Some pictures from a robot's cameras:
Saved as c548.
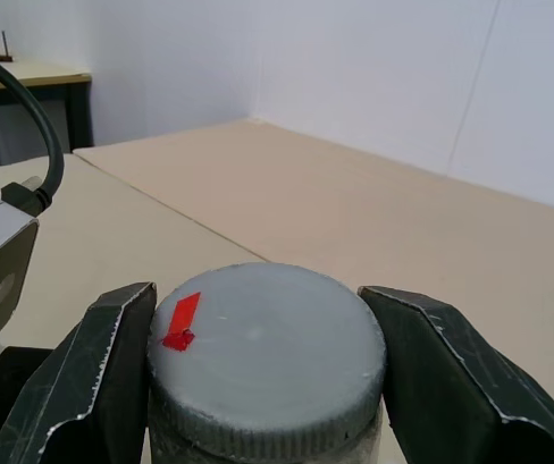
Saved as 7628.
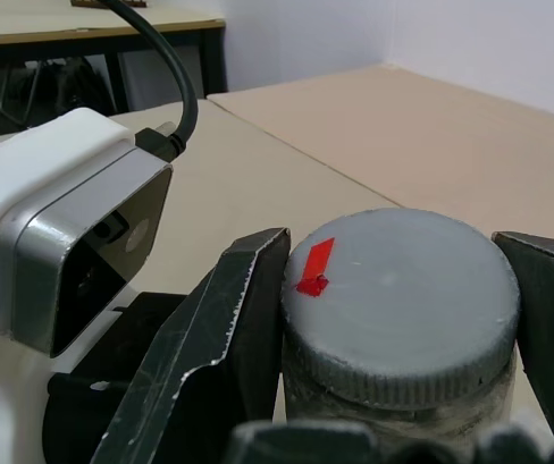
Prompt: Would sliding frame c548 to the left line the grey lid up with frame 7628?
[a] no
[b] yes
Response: [a] no

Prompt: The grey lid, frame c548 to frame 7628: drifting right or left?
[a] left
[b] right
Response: [b] right

